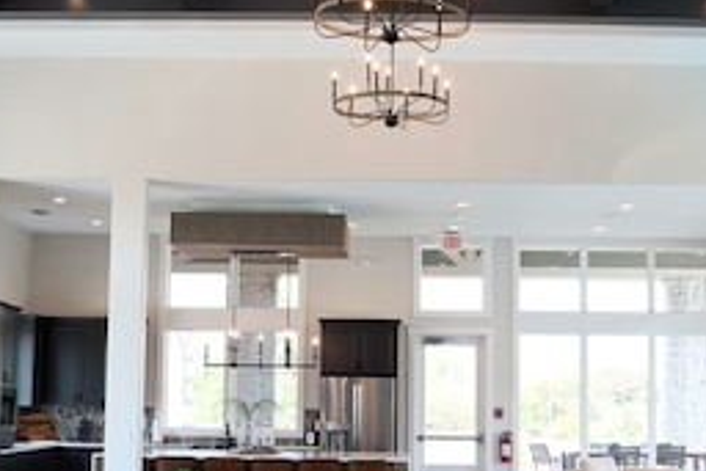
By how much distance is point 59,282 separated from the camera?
50.9 feet

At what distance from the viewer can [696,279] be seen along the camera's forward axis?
1518 centimetres

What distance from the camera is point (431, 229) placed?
46.9 feet

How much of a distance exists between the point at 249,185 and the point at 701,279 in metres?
6.84

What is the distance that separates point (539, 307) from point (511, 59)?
16.7 feet

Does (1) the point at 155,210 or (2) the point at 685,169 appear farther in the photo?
(1) the point at 155,210

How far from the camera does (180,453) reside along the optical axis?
39.8ft

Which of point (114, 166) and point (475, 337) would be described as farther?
point (475, 337)

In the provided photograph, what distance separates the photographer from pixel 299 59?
36.3 feet

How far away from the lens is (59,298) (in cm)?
1548

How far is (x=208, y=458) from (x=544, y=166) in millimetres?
4494

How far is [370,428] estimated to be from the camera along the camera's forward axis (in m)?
14.6

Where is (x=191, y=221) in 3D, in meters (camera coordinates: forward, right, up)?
(12.23, -1.65, 0.14)

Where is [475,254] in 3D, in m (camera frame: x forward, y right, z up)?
(15.19, 1.60, -0.25)

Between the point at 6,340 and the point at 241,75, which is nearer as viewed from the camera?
the point at 241,75

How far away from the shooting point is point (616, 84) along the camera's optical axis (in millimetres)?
10946

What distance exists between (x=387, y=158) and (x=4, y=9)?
3.59m

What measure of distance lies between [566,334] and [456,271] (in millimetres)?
1652

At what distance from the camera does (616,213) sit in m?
12.7

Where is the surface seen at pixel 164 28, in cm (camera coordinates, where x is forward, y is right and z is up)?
(1032, -163, 179)

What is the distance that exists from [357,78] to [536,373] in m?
5.58
